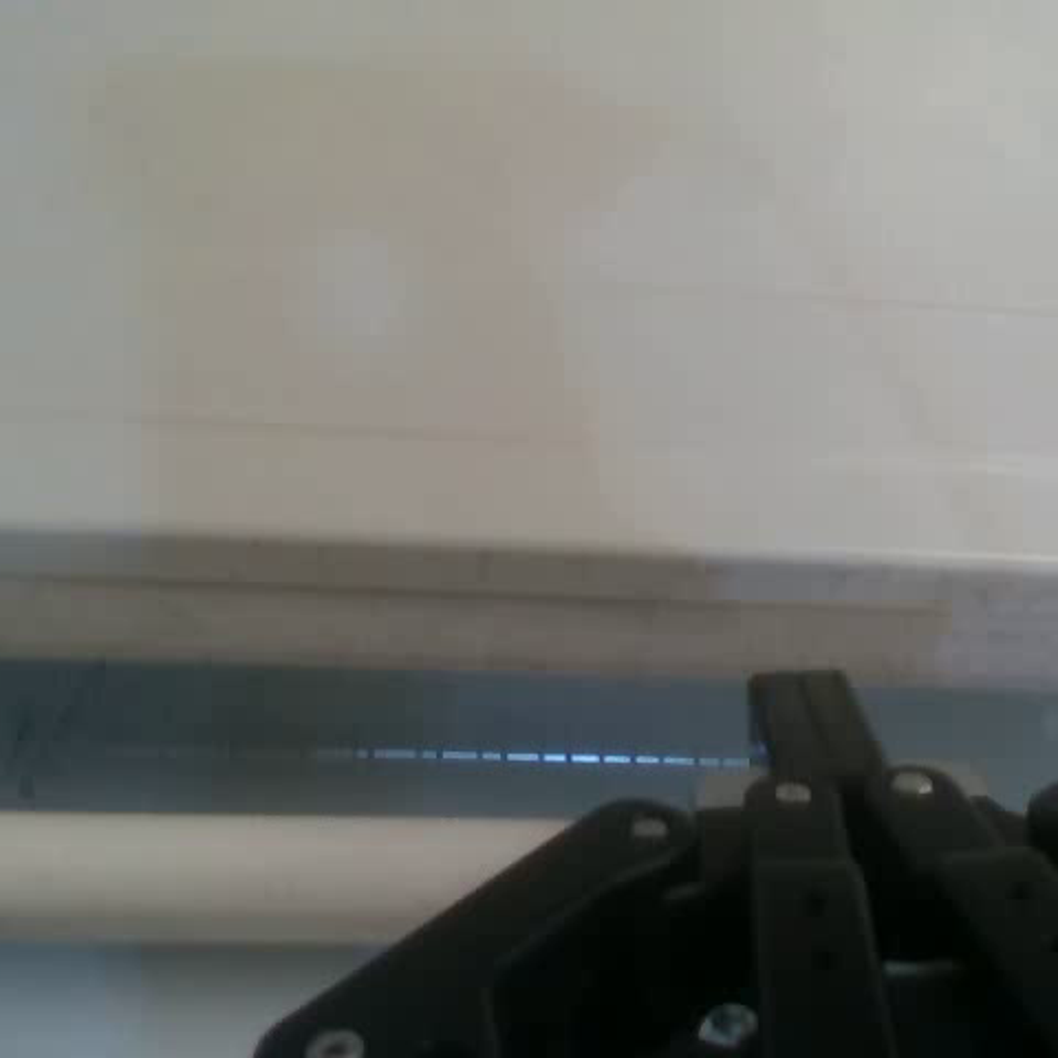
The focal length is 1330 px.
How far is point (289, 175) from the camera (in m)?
0.243
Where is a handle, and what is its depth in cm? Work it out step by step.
Location: (126, 876)
Opposite edges: (210, 945), (212, 817)
Size in pixels = √((212 - 210)² + (945 - 817)²) = 128 px
True size ≈ 1.9 cm
Distance = focal length · true size / size in pixels = 1330 · 1.9 / 128 = 19.7 cm
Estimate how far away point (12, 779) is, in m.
0.476
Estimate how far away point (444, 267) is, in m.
0.238
